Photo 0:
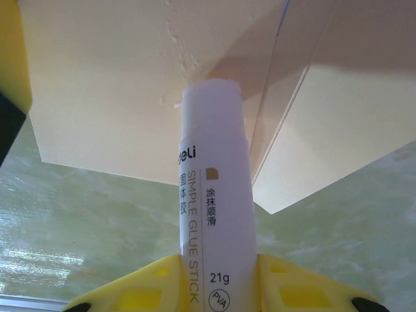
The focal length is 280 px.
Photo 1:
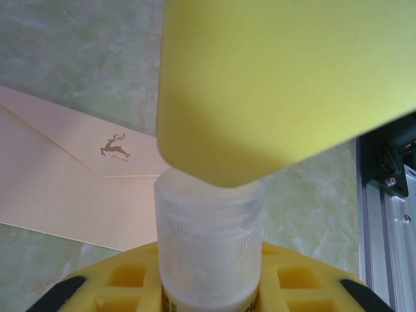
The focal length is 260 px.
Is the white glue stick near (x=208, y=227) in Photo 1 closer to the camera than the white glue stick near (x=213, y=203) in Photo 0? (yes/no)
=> Yes
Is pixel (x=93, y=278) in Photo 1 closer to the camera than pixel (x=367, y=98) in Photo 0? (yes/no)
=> Yes
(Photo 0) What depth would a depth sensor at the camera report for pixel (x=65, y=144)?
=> 13.3 centimetres
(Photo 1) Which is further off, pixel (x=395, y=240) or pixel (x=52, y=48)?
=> Pixel (x=395, y=240)
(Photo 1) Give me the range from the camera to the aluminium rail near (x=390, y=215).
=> 32.7 centimetres
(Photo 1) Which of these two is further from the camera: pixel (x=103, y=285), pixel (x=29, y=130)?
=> Pixel (x=29, y=130)
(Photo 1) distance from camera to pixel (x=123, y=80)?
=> 27.6 centimetres
